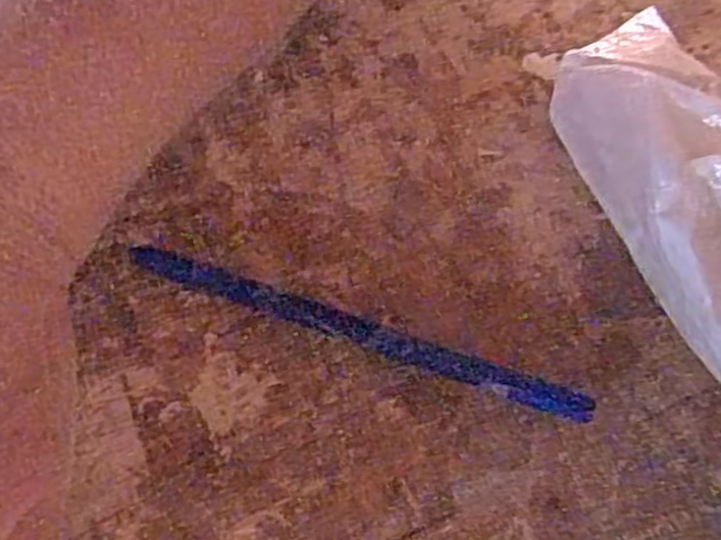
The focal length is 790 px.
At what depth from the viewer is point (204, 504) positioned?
8.02 inches

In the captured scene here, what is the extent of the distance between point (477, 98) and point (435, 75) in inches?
0.69

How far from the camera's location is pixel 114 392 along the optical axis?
0.714 feet

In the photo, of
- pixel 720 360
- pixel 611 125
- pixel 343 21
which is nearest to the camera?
pixel 720 360

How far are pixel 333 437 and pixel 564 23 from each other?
0.531 feet

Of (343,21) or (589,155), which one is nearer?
(589,155)

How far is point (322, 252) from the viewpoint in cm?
23.9

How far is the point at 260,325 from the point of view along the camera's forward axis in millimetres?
227

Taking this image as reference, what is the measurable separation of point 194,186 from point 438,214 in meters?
0.077

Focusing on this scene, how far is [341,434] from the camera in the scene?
21.2 cm

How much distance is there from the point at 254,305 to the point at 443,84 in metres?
0.101

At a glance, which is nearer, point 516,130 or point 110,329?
point 110,329

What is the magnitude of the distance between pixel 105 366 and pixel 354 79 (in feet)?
0.414

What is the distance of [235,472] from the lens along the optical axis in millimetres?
207

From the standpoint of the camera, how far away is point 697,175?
190mm

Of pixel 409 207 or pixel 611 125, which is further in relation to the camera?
pixel 409 207

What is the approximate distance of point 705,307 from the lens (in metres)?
0.188

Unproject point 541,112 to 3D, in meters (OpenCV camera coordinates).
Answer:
(0.057, -0.049, 0.253)

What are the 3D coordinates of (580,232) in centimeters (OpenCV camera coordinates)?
(6.5, -1.1, 23.6)

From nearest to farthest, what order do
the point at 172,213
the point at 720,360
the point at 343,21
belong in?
the point at 720,360, the point at 172,213, the point at 343,21

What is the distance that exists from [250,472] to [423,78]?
0.144 m

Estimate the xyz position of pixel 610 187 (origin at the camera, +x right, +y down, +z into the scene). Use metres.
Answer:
(0.069, -0.022, 0.221)

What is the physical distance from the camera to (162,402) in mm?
217
